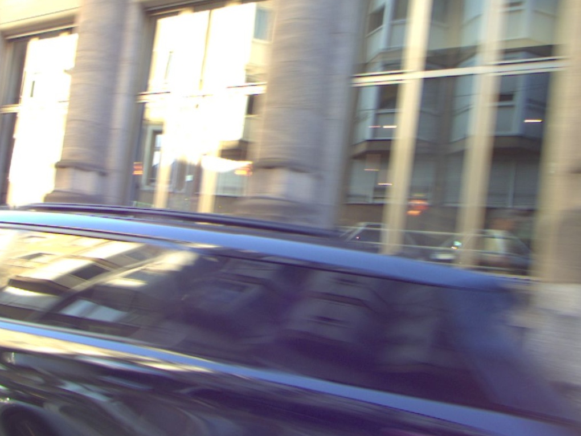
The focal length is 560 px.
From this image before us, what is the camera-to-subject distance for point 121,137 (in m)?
8.37

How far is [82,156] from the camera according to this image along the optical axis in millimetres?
8021

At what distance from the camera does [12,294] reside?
2.14 metres

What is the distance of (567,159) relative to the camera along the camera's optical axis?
19.8 feet

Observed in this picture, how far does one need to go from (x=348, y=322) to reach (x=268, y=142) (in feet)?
17.1

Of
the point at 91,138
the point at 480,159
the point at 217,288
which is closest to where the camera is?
the point at 217,288

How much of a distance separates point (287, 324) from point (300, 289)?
0.48 ft

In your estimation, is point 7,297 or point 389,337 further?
point 7,297

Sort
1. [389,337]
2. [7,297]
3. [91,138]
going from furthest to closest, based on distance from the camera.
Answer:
[91,138]
[7,297]
[389,337]

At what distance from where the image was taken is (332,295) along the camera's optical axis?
1.74 metres

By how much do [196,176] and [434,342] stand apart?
69.8 feet

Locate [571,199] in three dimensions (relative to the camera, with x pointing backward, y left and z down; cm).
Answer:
(-590, -261, -14)

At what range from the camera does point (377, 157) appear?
7969 mm

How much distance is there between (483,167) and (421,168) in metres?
0.63

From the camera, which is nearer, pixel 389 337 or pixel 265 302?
pixel 389 337

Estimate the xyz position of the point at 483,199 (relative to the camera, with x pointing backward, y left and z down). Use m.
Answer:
(-6.53, -2.03, -0.17)

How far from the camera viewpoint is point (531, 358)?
1.68 m

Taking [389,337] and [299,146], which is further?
[299,146]

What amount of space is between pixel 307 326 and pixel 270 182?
15.7 ft

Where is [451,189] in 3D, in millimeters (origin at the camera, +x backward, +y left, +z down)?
(-6661, -1735, -281)

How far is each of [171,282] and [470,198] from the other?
16.9 feet

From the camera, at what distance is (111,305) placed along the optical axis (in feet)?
6.48

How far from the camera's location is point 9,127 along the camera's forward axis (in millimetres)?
10307
